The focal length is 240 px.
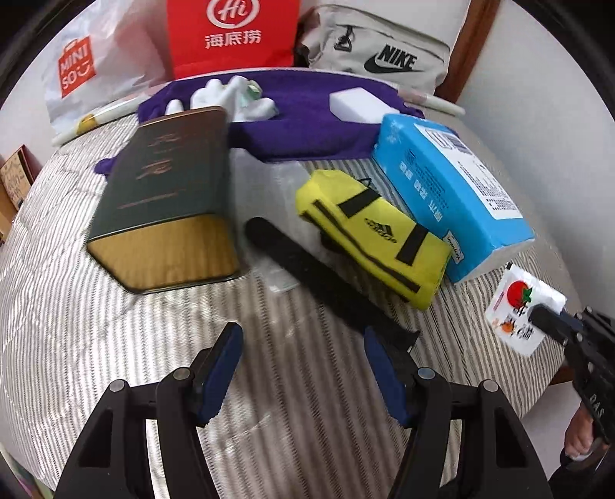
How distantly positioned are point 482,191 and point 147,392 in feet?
0.742

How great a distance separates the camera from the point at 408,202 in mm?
187

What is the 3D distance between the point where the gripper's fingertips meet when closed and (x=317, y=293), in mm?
23

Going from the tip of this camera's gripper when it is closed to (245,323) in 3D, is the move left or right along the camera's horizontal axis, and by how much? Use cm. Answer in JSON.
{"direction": "left", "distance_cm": 3.3}

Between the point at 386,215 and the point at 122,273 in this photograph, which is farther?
the point at 386,215

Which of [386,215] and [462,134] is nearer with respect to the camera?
[386,215]

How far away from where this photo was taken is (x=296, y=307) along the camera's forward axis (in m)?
0.138

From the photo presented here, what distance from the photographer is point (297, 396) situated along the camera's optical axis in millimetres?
114

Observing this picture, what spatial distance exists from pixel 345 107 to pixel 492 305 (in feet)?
0.825

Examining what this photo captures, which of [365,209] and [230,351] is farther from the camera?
[365,209]

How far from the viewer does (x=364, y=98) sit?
22.1 cm

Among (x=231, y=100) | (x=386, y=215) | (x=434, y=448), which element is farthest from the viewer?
(x=231, y=100)

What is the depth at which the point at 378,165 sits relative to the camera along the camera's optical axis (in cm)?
21.9

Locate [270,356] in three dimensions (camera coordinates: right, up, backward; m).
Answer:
(-0.018, -0.049, -0.123)

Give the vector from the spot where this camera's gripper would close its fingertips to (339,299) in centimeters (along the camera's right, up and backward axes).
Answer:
(2.2, 1.5, -1.0)

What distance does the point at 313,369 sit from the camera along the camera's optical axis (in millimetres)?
122

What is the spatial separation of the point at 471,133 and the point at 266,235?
53.4 centimetres

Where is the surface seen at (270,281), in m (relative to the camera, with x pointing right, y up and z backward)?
(-0.020, -0.009, -0.143)

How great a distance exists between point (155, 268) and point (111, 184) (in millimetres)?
56

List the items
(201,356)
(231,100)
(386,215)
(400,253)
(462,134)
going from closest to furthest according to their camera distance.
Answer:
(201,356) < (400,253) < (386,215) < (231,100) < (462,134)

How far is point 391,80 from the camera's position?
0.332 meters

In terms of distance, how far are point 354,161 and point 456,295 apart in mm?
157

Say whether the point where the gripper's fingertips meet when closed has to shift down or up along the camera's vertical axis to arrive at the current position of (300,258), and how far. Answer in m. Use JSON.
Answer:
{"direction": "up", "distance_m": 0.040}

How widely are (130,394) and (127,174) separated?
0.358ft

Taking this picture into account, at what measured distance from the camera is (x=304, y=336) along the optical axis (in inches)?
5.15

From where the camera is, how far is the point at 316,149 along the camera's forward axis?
19.9 centimetres

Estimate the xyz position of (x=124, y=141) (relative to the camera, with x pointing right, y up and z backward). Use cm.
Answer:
(-24.0, 16.9, -21.4)
